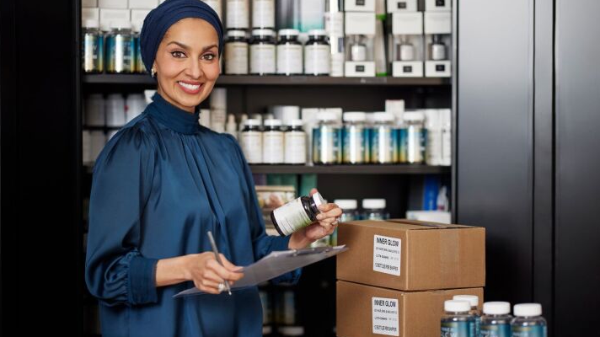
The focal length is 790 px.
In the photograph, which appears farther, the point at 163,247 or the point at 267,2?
the point at 267,2

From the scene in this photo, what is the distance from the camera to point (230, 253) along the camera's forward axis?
219 cm

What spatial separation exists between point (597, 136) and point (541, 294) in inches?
23.9

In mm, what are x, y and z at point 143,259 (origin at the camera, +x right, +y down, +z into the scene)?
(-386, 224, 1954)

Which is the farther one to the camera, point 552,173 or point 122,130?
point 552,173

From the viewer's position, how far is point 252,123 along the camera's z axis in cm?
321

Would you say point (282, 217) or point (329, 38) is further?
point (329, 38)

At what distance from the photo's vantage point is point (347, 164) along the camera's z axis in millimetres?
3233

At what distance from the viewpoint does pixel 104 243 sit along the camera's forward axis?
1955 mm

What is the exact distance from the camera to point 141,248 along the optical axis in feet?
6.74

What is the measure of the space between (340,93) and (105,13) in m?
1.14

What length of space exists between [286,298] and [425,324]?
4.50 ft

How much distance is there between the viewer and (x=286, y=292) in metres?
3.40

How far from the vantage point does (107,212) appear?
198cm

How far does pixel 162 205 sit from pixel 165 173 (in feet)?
0.30

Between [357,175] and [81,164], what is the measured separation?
1317mm

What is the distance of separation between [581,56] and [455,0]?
53cm

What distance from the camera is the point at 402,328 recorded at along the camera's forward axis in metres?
2.07

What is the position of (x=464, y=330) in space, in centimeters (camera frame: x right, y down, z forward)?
(37, 36, 176)

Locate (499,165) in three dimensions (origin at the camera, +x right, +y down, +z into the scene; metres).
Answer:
(0.74, -0.01, 2.97)

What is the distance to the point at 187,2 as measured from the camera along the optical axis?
7.04 ft
